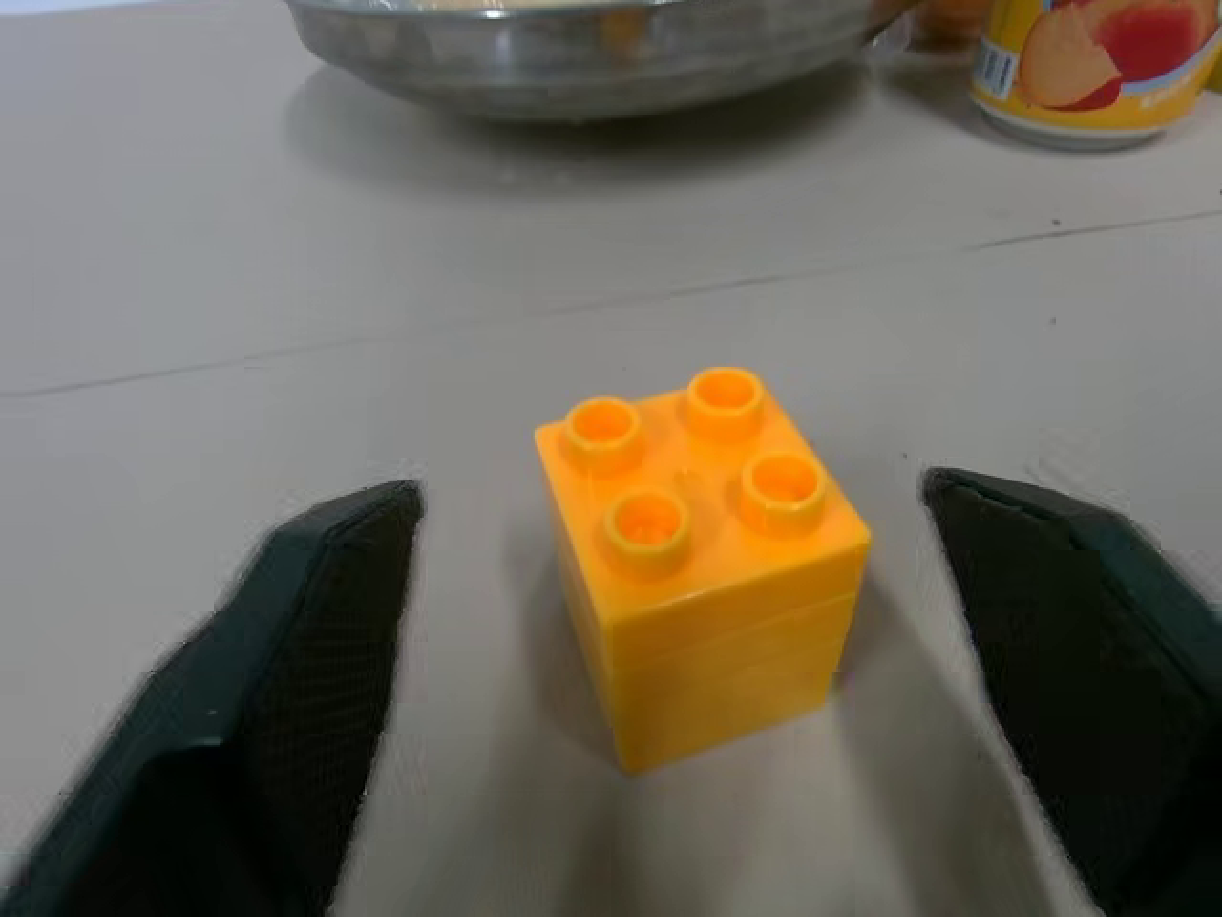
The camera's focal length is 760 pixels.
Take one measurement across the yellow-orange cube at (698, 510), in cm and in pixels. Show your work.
True size ≈ 4.9 cm
Opposite edges: (661, 394), (769, 726)
Apparent size = √((769 - 661)² + (726 - 394)²) = 349 px
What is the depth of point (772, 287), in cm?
19.0
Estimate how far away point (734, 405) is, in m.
0.10
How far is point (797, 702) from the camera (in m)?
0.11
